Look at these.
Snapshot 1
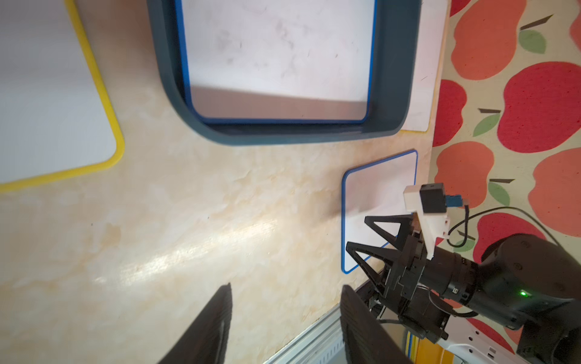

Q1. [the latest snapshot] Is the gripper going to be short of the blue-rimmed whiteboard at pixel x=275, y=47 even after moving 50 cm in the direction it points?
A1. no

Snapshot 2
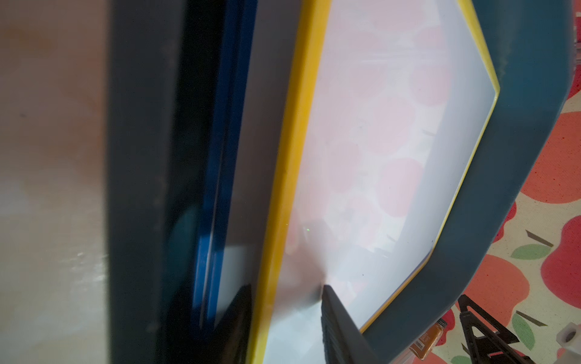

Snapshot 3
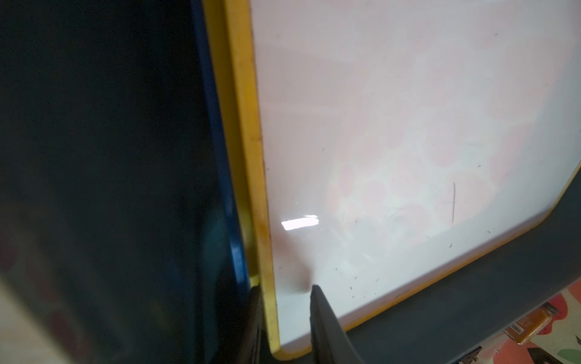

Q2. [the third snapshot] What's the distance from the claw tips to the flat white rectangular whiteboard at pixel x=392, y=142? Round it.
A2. 8 cm

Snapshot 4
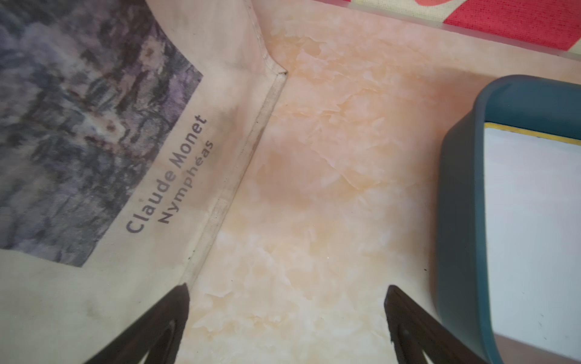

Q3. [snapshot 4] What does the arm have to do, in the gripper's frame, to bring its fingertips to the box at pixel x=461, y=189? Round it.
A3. 15 cm right; 0 cm up; 9 cm forward

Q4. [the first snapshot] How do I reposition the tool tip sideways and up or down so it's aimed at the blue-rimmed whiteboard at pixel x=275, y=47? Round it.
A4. 1 cm left; 11 cm up

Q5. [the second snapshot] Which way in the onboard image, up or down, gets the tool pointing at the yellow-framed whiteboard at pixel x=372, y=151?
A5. up

